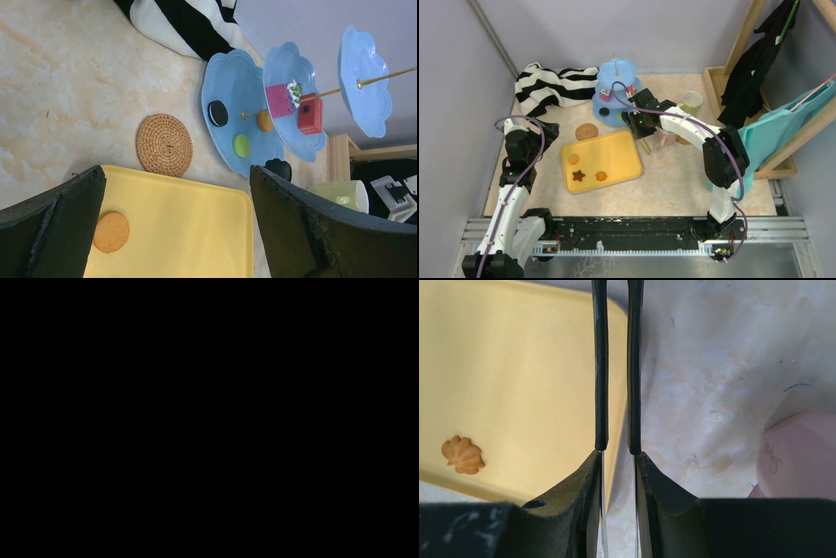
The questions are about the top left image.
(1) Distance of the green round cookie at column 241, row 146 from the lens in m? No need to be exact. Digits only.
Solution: 0.47
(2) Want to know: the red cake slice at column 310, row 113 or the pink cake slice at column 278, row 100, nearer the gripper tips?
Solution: pink cake slice
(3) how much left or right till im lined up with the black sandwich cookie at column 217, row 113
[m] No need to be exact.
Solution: 0.07 to the right
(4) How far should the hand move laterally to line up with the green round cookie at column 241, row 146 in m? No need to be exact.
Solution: 0.12 to the right
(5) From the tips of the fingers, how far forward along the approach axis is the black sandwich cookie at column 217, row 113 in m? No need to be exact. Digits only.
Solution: 0.23
